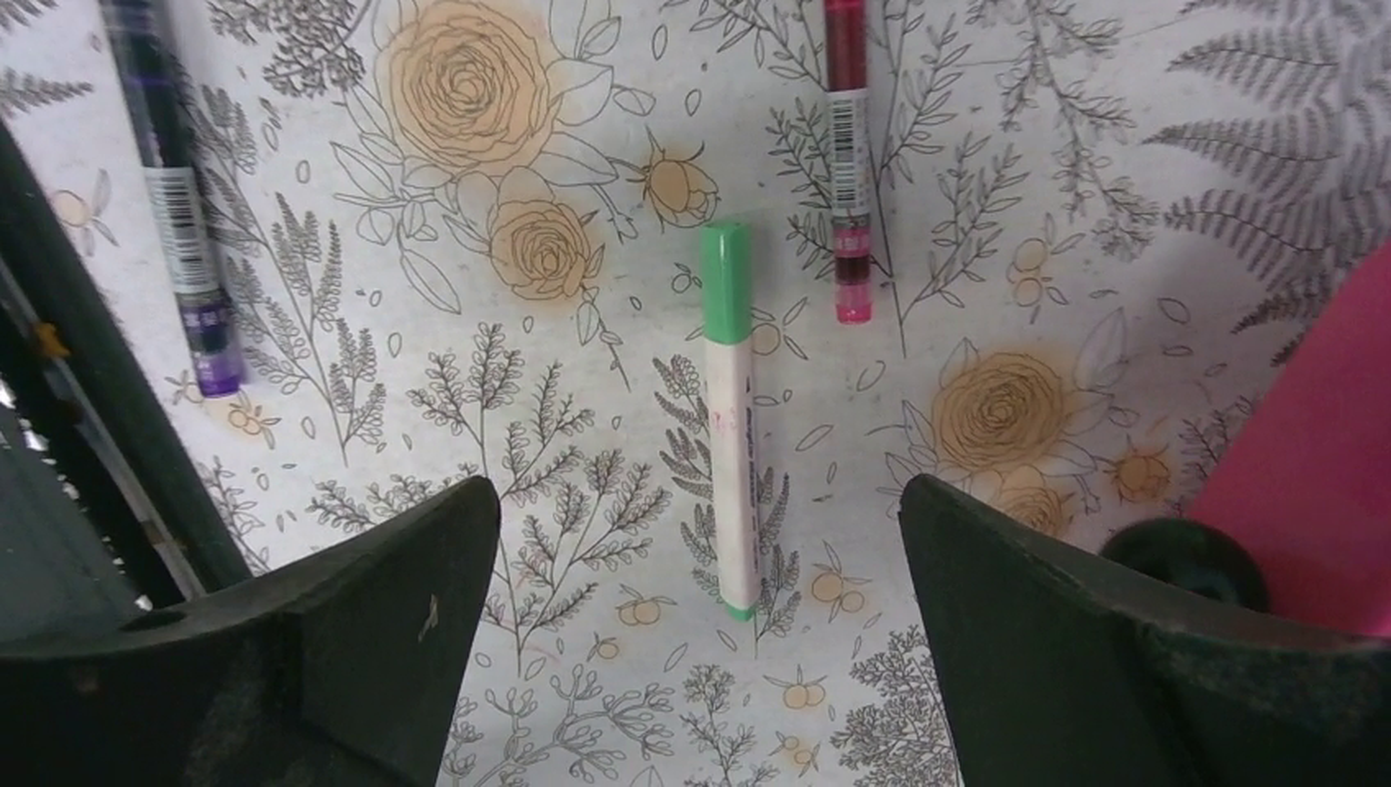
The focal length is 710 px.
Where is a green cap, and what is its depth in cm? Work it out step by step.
Location: (727, 266)
Opposite edges: (726, 222), (726, 343)
Span in pixels = 343 - 222 = 121 px
Physical span ≈ 3.1 cm
Distance = focal length * physical span / span in pixels = 710 * 3.1 / 121 = 18.2 cm
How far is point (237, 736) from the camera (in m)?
0.066
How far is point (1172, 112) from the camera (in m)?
0.184
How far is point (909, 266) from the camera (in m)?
0.195
